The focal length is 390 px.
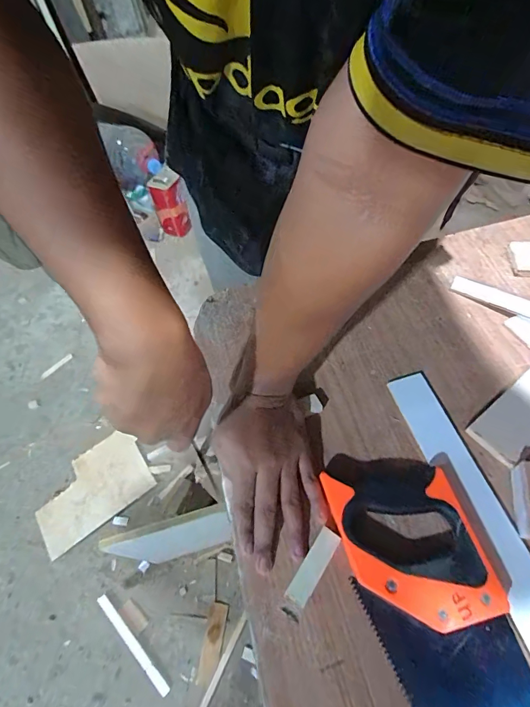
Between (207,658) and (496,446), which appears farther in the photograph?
(207,658)

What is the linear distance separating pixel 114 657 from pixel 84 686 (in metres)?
0.078

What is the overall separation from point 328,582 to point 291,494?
0.080m

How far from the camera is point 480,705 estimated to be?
29.2cm

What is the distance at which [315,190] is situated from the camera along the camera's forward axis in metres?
0.220

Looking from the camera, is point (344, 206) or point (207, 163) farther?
point (207, 163)

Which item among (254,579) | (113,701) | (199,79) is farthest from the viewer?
(113,701)

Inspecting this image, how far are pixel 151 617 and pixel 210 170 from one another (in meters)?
1.027

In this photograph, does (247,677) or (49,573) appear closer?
(247,677)

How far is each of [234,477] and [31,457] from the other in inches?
43.70

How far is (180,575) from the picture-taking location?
99.9cm

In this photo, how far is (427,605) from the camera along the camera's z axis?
0.314 meters

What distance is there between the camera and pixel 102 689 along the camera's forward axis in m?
0.885

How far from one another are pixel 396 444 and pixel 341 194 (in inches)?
11.11

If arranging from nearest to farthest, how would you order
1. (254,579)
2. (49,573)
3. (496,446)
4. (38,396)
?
1. (254,579)
2. (496,446)
3. (49,573)
4. (38,396)

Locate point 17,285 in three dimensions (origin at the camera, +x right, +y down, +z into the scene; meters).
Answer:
(-1.038, -0.284, 1.623)

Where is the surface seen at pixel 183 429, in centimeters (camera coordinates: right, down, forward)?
(-6.1, 5.7, 29.0)

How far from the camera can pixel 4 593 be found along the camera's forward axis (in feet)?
3.311

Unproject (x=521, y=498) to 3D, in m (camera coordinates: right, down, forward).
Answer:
(0.237, 0.133, 0.357)

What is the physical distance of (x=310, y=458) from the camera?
1.293 ft

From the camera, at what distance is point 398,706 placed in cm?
29.5

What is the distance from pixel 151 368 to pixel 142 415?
4.8 centimetres

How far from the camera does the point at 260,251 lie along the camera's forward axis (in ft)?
1.500
